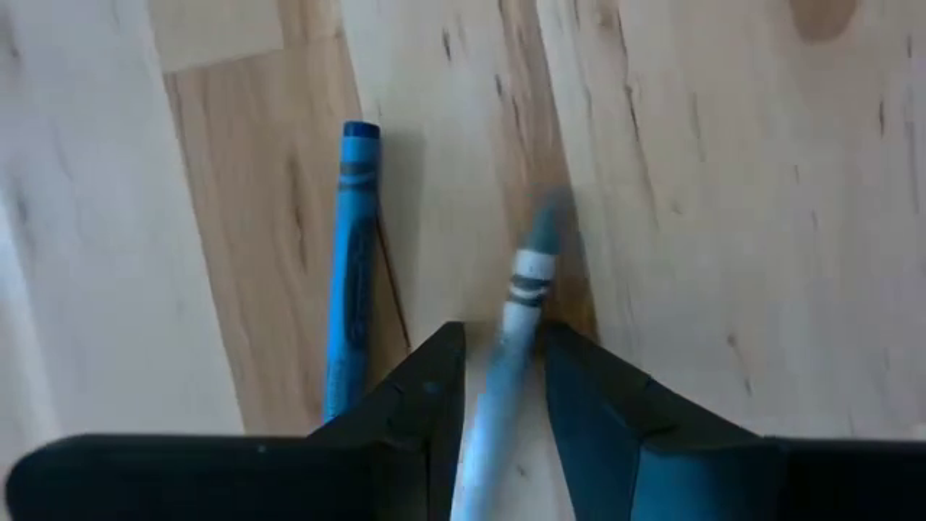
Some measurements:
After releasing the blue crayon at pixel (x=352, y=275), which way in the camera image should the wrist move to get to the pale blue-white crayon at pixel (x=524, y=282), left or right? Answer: right
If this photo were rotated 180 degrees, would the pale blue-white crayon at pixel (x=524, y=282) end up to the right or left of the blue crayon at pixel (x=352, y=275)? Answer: left
